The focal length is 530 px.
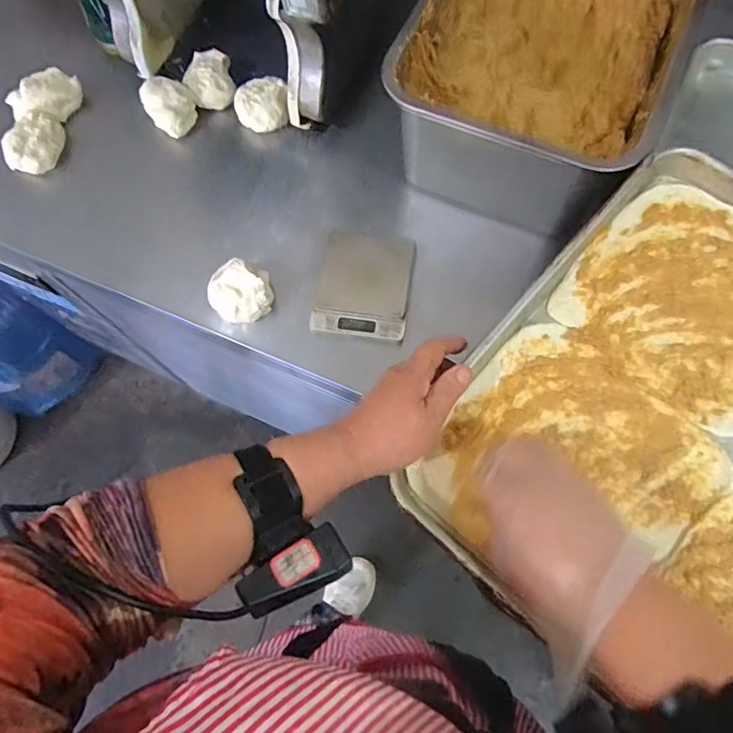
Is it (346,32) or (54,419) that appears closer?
(346,32)

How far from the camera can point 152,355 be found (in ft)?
3.534

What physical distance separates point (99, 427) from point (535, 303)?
1333 mm

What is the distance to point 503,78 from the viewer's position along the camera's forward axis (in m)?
0.589

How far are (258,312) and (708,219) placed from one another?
1.452 ft

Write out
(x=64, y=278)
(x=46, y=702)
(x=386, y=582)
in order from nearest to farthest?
(x=46, y=702)
(x=64, y=278)
(x=386, y=582)

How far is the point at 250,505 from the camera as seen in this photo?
1.094 feet

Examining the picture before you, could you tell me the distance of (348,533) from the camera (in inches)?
47.43

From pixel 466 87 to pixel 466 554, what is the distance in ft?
1.612

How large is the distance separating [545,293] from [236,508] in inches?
12.12

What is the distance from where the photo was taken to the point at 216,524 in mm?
321

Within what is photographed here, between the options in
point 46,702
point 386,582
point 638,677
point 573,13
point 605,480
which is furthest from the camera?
point 386,582

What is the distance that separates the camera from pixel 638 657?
277 mm

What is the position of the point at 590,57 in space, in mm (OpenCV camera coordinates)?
(250, -345, 594)

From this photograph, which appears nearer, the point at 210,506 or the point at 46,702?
the point at 46,702

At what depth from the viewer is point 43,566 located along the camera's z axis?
0.279 metres

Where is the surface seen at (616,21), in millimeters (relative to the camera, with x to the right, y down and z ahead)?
(281, -388, 600)

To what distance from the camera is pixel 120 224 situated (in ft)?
2.726

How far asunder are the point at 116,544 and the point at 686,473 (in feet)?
1.301

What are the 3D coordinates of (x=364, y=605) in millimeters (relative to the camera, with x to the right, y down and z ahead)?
(-4, 536, 1195)

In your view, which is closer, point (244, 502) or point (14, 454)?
point (244, 502)

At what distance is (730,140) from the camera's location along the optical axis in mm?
537

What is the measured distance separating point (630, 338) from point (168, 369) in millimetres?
928
